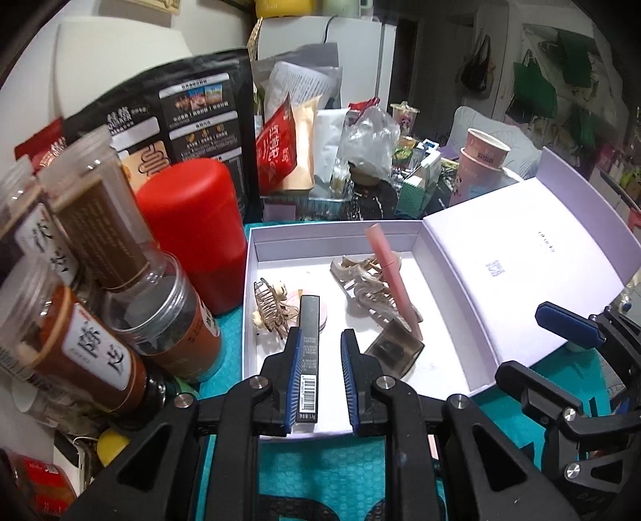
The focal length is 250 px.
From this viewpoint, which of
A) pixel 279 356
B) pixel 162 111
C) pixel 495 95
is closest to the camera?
pixel 279 356

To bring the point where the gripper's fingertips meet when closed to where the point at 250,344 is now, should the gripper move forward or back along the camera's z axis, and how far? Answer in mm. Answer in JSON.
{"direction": "forward", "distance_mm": 81}

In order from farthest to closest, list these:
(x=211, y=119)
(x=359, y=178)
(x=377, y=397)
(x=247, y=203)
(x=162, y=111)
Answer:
(x=359, y=178)
(x=247, y=203)
(x=211, y=119)
(x=162, y=111)
(x=377, y=397)

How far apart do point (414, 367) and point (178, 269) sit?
0.780ft

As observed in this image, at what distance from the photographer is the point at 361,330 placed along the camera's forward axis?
0.257 meters

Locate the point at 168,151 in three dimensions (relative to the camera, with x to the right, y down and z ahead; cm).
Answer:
(-16.8, -13.4, 21.3)

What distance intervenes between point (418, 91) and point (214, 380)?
12.630 ft

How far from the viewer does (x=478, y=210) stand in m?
0.266

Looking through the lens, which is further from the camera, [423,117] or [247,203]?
[423,117]

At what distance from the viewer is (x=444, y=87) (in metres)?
1.925

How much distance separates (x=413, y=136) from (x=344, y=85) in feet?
1.108

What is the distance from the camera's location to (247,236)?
1.137 ft

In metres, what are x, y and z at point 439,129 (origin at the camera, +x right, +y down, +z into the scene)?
(1.408, -1.647, 2.267)

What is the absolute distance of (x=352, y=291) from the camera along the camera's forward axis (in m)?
0.289

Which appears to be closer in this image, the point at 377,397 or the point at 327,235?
the point at 377,397

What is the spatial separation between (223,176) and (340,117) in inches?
9.21

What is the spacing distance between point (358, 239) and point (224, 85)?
25.9cm

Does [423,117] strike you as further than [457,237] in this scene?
Yes

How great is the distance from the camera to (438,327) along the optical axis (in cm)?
25.7

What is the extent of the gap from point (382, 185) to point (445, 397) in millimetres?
422

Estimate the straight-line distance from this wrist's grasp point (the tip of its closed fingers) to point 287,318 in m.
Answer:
0.110

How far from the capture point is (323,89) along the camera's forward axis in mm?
380

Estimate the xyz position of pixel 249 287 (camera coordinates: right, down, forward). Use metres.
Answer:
(-0.068, 0.016, 0.236)

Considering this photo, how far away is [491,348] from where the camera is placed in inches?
7.12

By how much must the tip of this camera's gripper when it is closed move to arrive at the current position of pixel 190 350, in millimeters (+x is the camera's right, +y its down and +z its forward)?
(-106, 31, 47)

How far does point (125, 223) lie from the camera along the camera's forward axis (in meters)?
0.117

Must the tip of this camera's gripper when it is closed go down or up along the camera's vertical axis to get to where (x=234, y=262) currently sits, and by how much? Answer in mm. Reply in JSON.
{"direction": "up", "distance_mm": 43}
